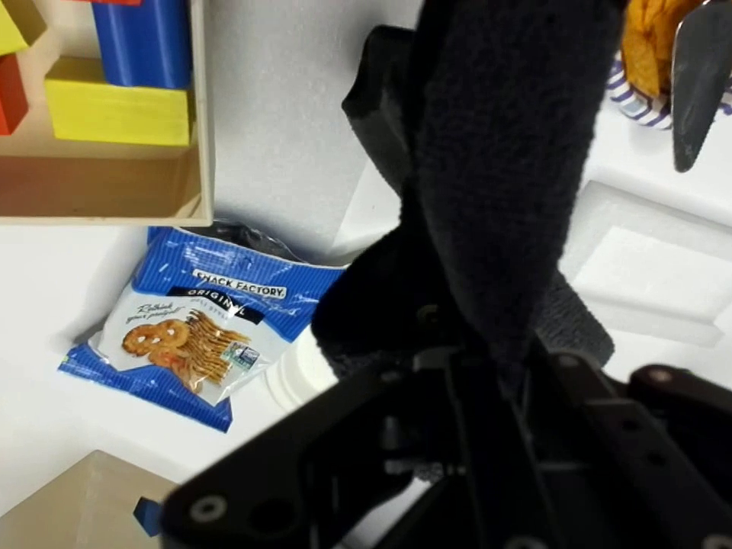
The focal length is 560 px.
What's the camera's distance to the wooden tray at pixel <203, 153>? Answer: 247 millimetres
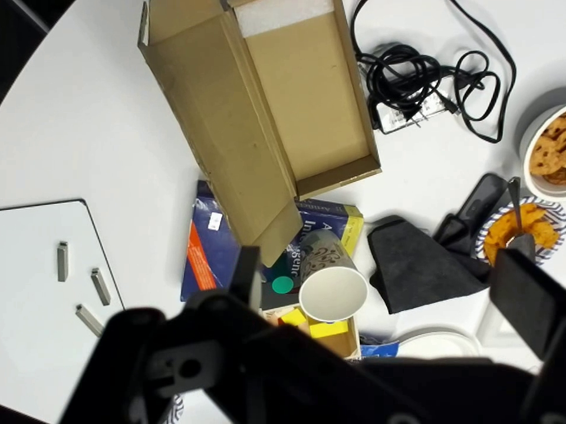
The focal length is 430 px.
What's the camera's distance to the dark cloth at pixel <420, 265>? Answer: 666 millimetres
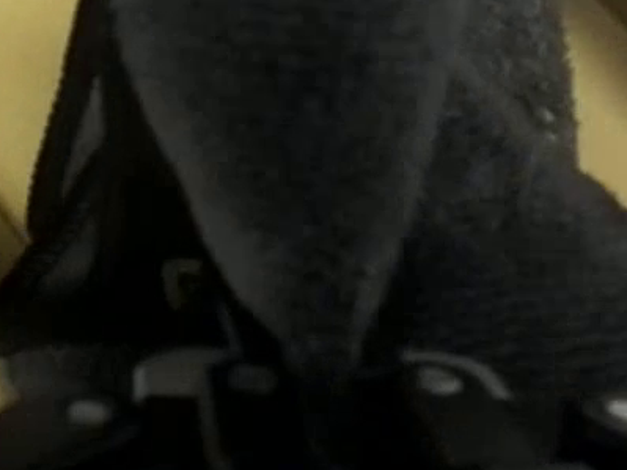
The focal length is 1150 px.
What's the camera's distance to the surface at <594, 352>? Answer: 204 millimetres
